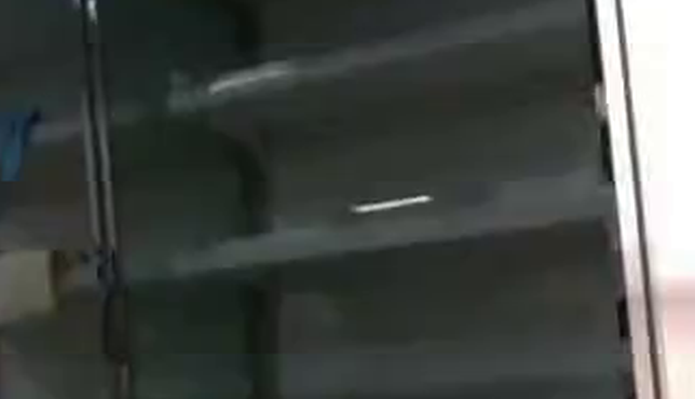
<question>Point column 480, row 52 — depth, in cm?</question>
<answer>134.4</answer>
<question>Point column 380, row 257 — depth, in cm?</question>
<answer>169.2</answer>
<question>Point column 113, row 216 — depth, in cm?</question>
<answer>146.3</answer>
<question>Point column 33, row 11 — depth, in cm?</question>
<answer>199.2</answer>
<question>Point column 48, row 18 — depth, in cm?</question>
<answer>203.0</answer>
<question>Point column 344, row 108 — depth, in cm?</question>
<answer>164.9</answer>
